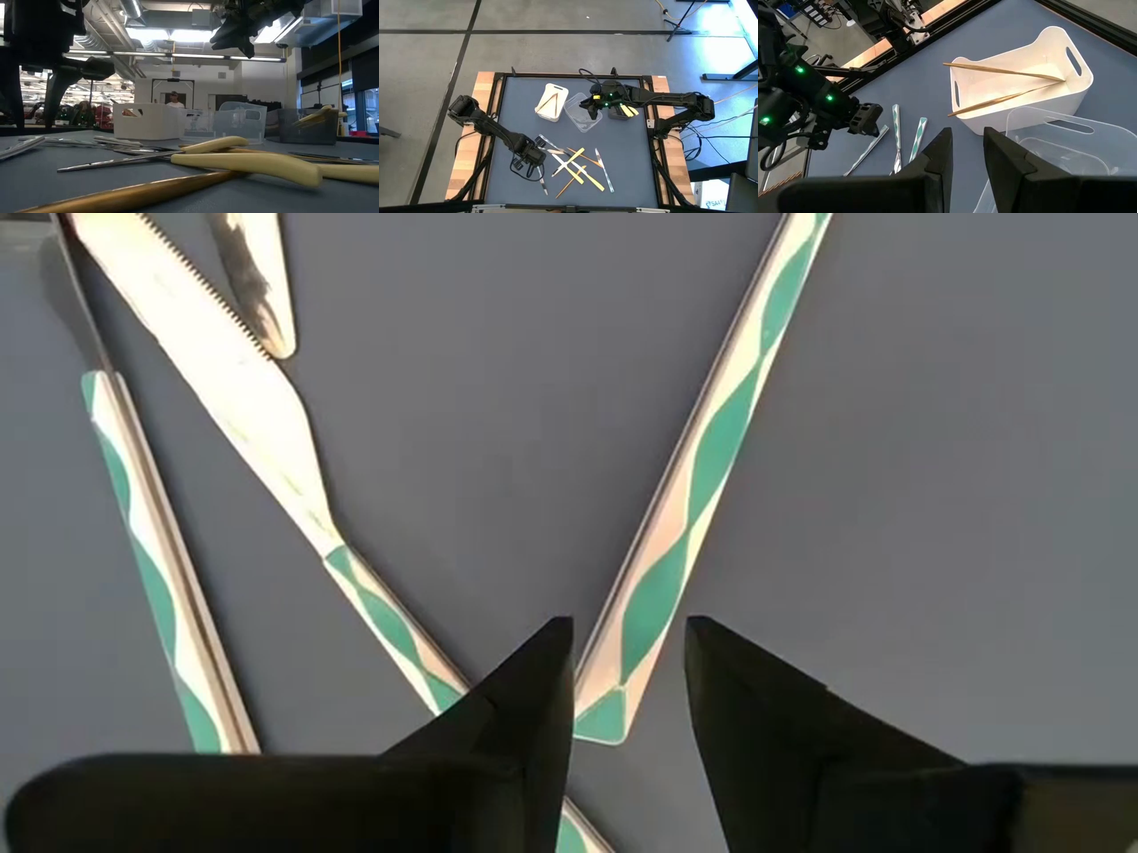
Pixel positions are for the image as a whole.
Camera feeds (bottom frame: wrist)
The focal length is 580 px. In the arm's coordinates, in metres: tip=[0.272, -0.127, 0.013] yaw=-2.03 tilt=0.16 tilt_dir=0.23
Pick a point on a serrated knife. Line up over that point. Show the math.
Serrated knife: at (232, 373)
Where the gripper would land: (627, 612)
Error right in the picture ≈ -0.086 m
Error up in the picture ≈ 0.050 m
Picture right, in the arm's axes = (cos(yaw), sin(yaw)) = (cos(-2.03), sin(-2.03)) = (-0.443, -0.896)
Picture up, in the arm's axes = (-sin(yaw), cos(yaw)) = (0.896, -0.443)
Move = error right * picture right + error up * picture up = -0.086 * (-0.443, -0.896) + 0.050 * (0.896, -0.443) = (0.083, 0.055) m
Goal = tip + move = (0.272, -0.127) + (0.083, 0.055) = (0.355, -0.072) m
Length of the move = sqrt(0.083^2 + 0.055^2) = 0.100 m
Lined up before the move (within 0.02 m)? 0.100 >= 0.02, so no
